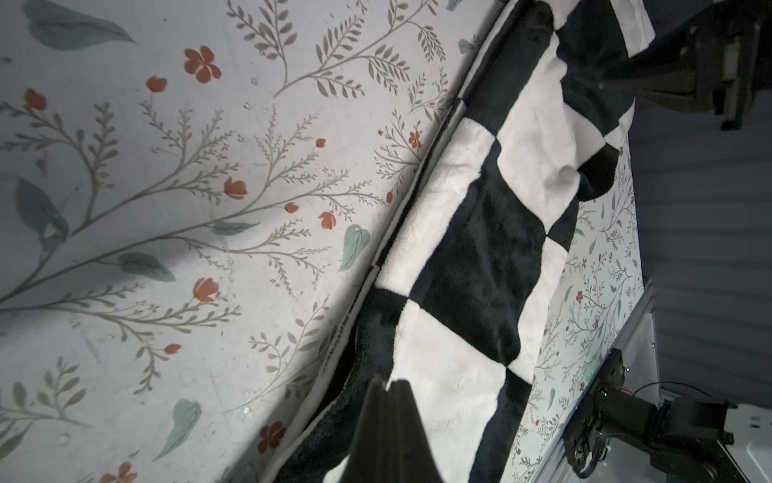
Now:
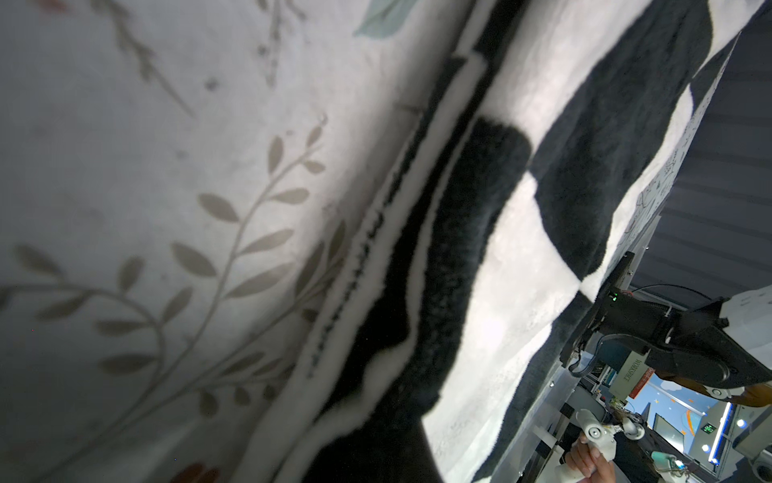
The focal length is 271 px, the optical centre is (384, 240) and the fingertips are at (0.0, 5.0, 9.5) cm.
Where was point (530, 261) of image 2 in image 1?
[440, 342]
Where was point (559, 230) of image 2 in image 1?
[454, 324]
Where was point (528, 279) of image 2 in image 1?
[444, 354]
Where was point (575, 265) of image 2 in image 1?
[482, 348]
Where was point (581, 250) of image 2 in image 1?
[480, 339]
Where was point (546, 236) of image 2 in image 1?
[446, 328]
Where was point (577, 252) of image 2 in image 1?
[478, 340]
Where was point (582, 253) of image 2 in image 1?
[481, 341]
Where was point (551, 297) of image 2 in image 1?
[472, 370]
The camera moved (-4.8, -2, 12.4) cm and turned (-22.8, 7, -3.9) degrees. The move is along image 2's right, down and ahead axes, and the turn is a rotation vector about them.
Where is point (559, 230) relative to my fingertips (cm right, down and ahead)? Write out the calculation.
Match in image 1: (454, 324)
Lens distortion: small
With the camera's turn undone = (454, 324) rotated by (22.8, -7, 3.9) degrees = (415, 216)
Disparity in x = 415 - 559 = -144 px
Pixels from centre = 415 - 384 = 31 px
Depth = (focal length × move right - pixels from centre × move ahead) / disparity = (271 × (-4.8) - 31 × 12.4) / (-144) = (-1300.8 - 384.4) / (-144) = -1685.2 / (-144) = 11.7 cm
Right of the camera = (x - centre x) × depth / focal length = (559 - 384) × 11.7 / 271 = 7.6 cm
Down from the camera = (y - centre y) × depth / focal length = (230 - 240) × 11.7 / 271 = -0.4 cm
Offset = (right, down, depth) - fingertips = (7.6, -0.4, 11.7) - (0.0, 5.0, 9.5) = (7.6, -5.4, 2.2) cm
Between the fingers? no
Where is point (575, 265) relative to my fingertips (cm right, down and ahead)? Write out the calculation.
Match in image 1: (482, 348)
Lens distortion: small
With the camera's turn undone = (482, 348) rotated by (22.8, -7, 3.9) degrees = (437, 238)
Disparity in x = 437 - 575 = -138 px
Pixels from centre = 437 - 384 = 53 px
Depth = (focal length × move right - pixels from centre × move ahead) / disparity = (271 × (-4.8) - 53 × 12.4) / (-138) = (-1300.8 - 657.2) / (-138) = -1958 / (-138) = 14.2 cm
Right of the camera = (x - centre x) × depth / focal length = (575 - 384) × 14.2 / 271 = 10.0 cm
Down from the camera = (y - centre y) × depth / focal length = (265 - 240) × 14.2 / 271 = 1.3 cm
Offset = (right, down, depth) - fingertips = (10.0, 1.3, 14.2) - (0.0, 5.0, 9.5) = (10.0, -3.7, 4.7) cm
Between the fingers? no
